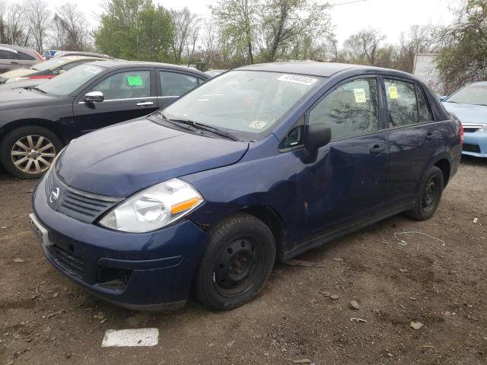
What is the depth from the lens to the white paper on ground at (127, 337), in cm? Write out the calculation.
Opposite edges: (103, 338), (158, 337)
Actual size parallel to the image plane ≈ 34.2 cm
Size in the image = √((158 − 103)² + (338 − 337)²) = 55 px
Focal length ≈ 400 px
Depth = focal length × actual size ÷ size in the image = 400 × 34.2 ÷ 55 = 248.7 cm
